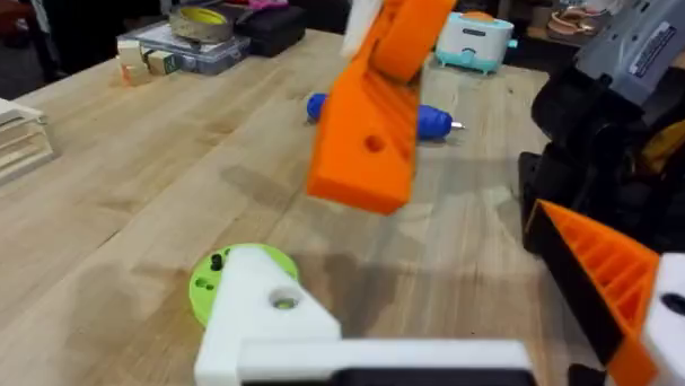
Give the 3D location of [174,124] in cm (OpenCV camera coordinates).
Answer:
(-22.9, -9.3, 56.0)

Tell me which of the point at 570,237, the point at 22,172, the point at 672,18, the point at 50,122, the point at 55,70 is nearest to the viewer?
the point at 570,237

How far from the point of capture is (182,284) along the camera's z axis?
347 millimetres

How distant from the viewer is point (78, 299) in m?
0.326

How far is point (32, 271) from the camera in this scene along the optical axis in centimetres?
34.4

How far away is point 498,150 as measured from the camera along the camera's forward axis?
1.900 feet

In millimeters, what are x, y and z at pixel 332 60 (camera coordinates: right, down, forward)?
(-20, -261, 813)

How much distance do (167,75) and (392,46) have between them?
2.037 feet

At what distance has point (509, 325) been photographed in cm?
34.4

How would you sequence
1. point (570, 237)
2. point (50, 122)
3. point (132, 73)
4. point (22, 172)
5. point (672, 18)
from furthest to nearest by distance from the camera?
1. point (132, 73)
2. point (50, 122)
3. point (22, 172)
4. point (672, 18)
5. point (570, 237)

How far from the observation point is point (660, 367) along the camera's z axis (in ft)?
0.393

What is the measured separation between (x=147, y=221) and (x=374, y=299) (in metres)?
0.234

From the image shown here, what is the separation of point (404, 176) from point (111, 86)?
2.084ft

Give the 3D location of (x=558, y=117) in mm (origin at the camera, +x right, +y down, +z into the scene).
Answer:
(207, -72, 396)

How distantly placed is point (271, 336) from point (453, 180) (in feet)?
1.400

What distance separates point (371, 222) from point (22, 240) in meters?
0.328

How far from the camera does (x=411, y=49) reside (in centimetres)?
16.9

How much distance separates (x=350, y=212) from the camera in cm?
44.1

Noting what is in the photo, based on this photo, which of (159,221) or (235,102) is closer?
(159,221)

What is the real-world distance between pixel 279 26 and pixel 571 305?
736 millimetres

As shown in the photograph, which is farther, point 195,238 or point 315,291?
point 195,238

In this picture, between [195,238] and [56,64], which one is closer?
[195,238]

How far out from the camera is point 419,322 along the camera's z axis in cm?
33.8
